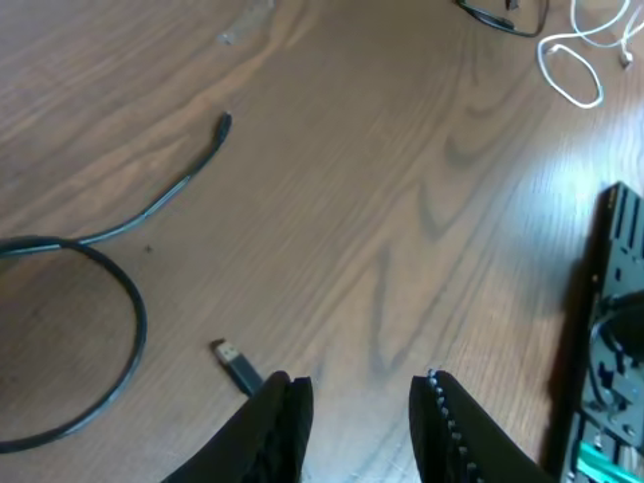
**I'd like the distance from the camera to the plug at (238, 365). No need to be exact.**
It's 12 in away.

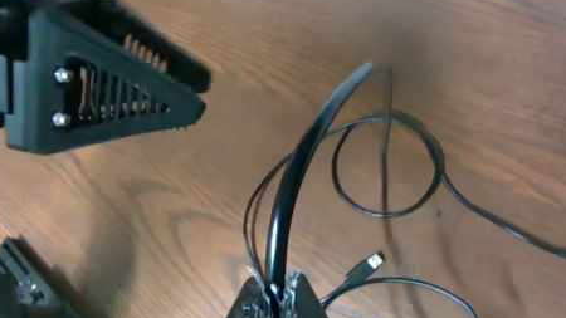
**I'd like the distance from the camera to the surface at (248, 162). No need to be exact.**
It's 21 in away.

